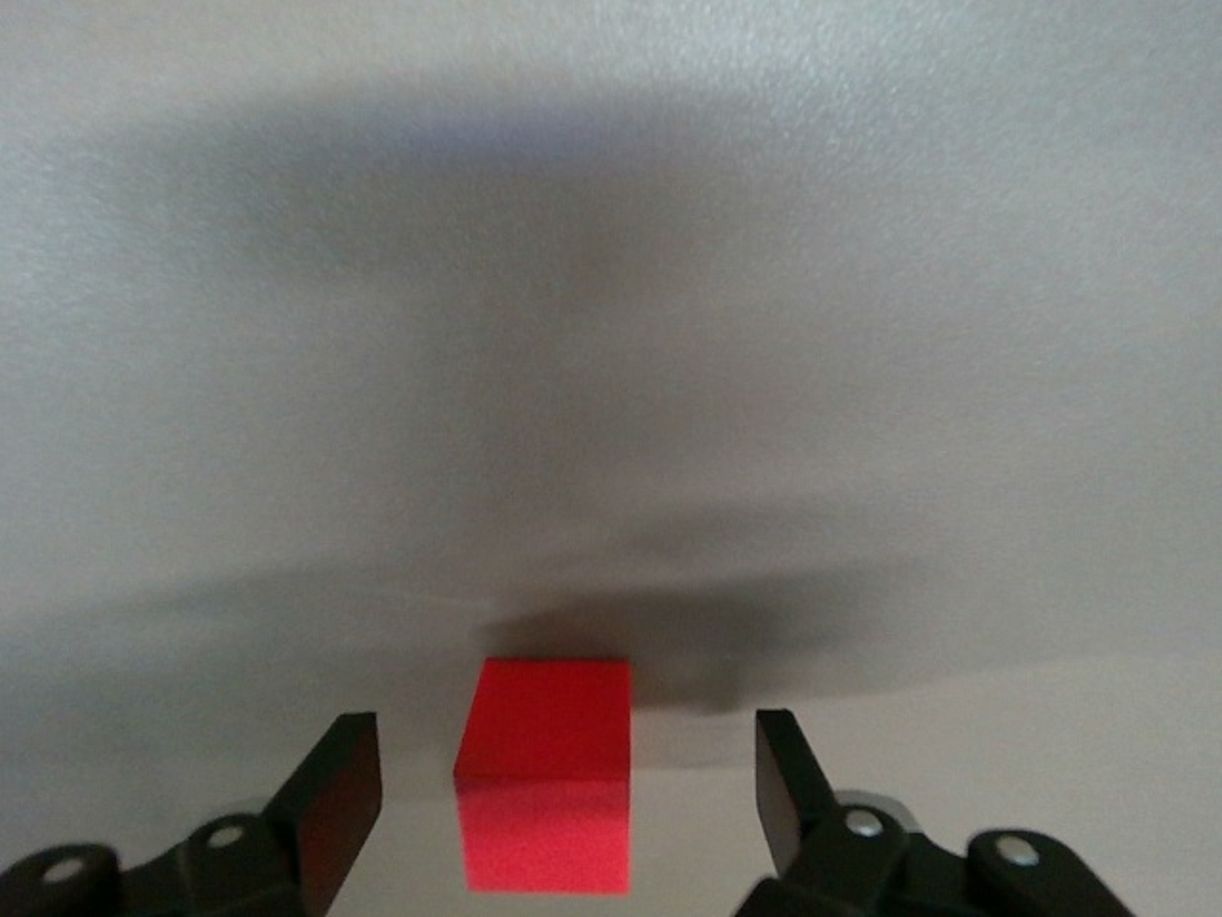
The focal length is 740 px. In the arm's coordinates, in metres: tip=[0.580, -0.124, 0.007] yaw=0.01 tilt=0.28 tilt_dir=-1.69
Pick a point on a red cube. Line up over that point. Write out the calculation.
Red cube: at (547, 799)
Spot straight below the gripper: (566, 730)
Error right in the picture ≈ -0.002 m
Error up in the picture ≈ -0.001 m
Picture right, in the arm's axes = (cos(yaw), sin(yaw)) = (cos(0.01), sin(0.01)) = (1.000, 0.010)
Picture up, in the arm's axes = (-sin(yaw), cos(yaw)) = (-0.010, 1.000)
Move = error right · picture right + error up · picture up = -0.002 · (1.000, 0.010) + (-0.001) · (-0.010, 1.000) = (-0.002, -0.001) m
New position = tip + move = (0.580, -0.124) + (-0.002, -0.001) = (0.578, -0.125) m
Distance to move = √((-0.002)² + (-0.001)²) = 0.002 m
Lined up already (within 0.02 m)? 0.002 < 0.02, so yes
